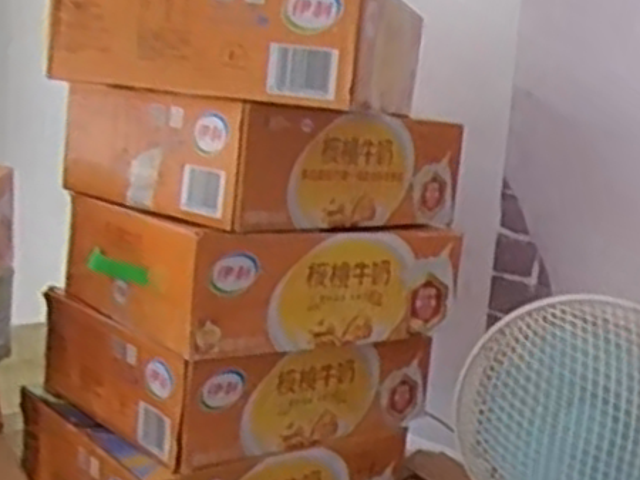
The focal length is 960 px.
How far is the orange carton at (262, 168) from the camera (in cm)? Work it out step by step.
Edges: (66, 148), (457, 189)
Actual span ≈ 40.1 cm
Span in the image = √((457 − 66)² + (189 − 148)²) = 393 px
Distance from the camera = focal length × actual span / span in the image = 960 × 40.1 / 393 = 98.0 cm
